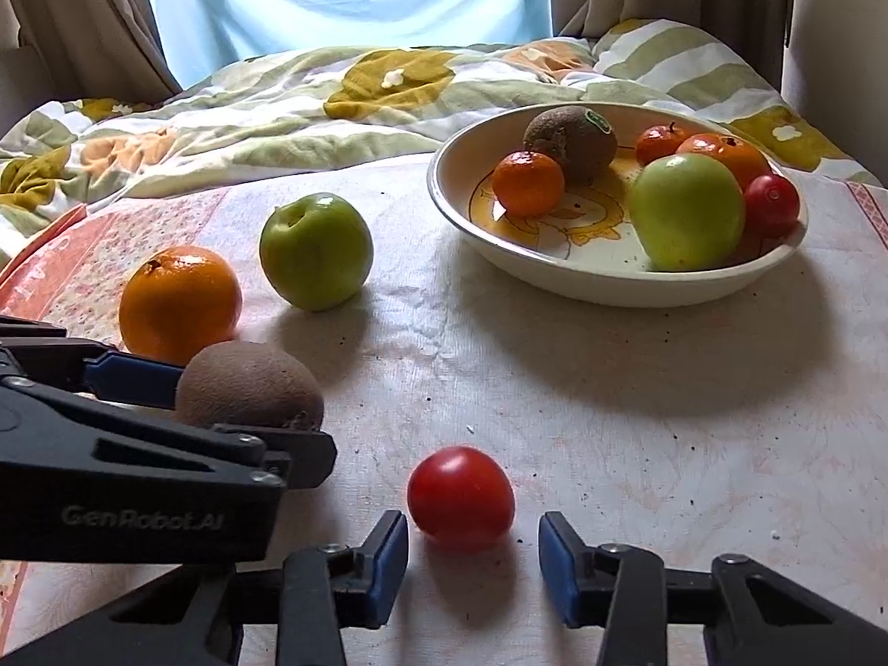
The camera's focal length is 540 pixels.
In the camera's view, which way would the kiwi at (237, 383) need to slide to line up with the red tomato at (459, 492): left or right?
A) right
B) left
A
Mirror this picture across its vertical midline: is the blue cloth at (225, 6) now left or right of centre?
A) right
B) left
A
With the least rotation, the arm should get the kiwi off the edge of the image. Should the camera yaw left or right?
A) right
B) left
A
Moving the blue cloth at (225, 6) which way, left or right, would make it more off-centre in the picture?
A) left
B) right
A
